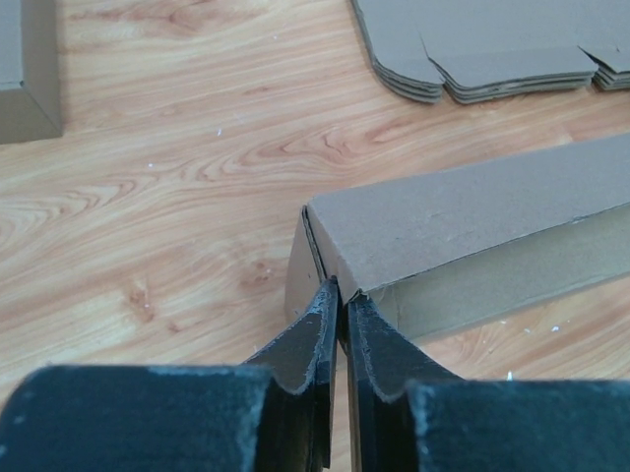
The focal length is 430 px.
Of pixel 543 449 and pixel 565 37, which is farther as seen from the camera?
pixel 565 37

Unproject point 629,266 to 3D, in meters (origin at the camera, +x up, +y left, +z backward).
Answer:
(-0.013, -0.130, -0.165)

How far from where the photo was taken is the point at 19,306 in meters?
0.314

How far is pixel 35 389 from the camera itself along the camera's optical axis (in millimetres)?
35

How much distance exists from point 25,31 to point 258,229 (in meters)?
0.225

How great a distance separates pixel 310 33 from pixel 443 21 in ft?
0.473

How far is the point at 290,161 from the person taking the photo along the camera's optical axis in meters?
0.379

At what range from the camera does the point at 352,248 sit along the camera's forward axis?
0.137 metres

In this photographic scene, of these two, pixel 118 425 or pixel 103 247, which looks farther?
pixel 103 247

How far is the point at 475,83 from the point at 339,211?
1.047 ft

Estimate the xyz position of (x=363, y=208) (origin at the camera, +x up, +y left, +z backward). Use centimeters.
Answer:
(1.0, -1.8, -15.2)

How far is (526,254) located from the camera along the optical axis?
16.0 centimetres

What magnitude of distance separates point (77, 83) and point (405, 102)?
0.298 meters

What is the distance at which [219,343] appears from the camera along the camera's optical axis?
0.316 metres

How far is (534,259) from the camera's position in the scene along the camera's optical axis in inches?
6.30

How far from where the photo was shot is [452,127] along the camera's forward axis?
410mm

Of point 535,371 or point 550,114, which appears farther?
point 550,114
